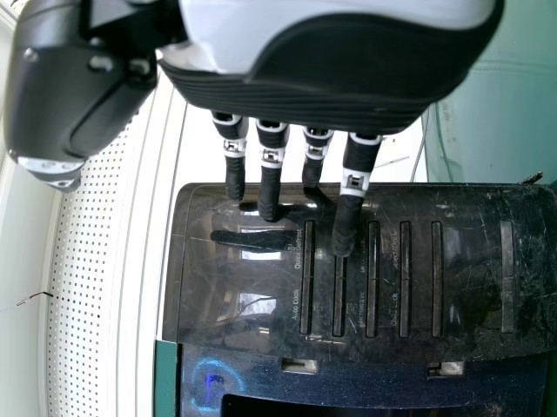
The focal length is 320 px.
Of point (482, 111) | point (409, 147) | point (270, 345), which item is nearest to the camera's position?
point (270, 345)

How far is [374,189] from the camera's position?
18.4 cm

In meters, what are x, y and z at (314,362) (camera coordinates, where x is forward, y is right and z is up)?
(0.180, 0.015, -0.110)

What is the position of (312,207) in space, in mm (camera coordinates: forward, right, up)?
(185, 12, -11)

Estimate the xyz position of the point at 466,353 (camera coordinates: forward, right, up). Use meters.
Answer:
(0.142, 0.095, -0.090)

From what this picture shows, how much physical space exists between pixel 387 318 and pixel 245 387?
0.340 feet

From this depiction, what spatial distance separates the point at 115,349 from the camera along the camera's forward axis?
635mm

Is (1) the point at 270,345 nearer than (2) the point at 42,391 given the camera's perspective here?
Yes

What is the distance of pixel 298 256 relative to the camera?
0.581 feet

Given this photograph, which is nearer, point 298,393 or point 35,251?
point 298,393

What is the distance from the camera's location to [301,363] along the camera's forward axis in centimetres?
18.1

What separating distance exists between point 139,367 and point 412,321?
27.87 inches

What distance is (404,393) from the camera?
0.16 meters

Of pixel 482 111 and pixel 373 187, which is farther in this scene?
pixel 482 111

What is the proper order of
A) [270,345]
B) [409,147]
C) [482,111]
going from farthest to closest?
[409,147] → [482,111] → [270,345]

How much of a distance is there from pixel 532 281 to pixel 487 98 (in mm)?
226

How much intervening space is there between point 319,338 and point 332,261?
0.04 meters

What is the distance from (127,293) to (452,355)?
73.9cm

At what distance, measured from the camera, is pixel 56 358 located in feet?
2.12

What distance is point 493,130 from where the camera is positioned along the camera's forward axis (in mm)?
291

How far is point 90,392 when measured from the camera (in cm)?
60.2

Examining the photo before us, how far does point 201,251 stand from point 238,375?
8.7cm

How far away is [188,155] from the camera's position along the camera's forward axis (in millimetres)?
780
